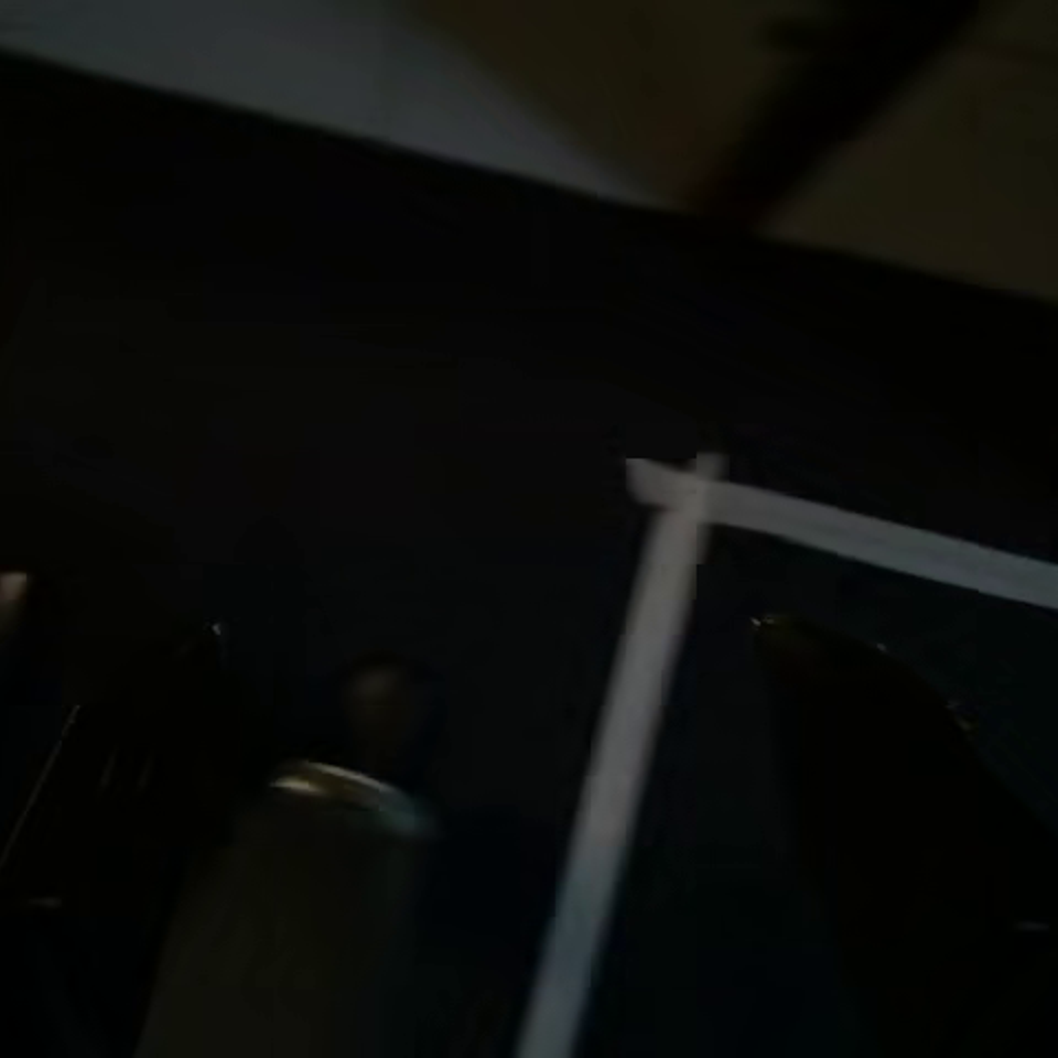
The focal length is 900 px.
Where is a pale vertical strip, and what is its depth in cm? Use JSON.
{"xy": [662, 600], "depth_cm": 64.4}
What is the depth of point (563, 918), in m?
0.628
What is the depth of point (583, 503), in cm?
65.5
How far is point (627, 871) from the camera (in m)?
0.629
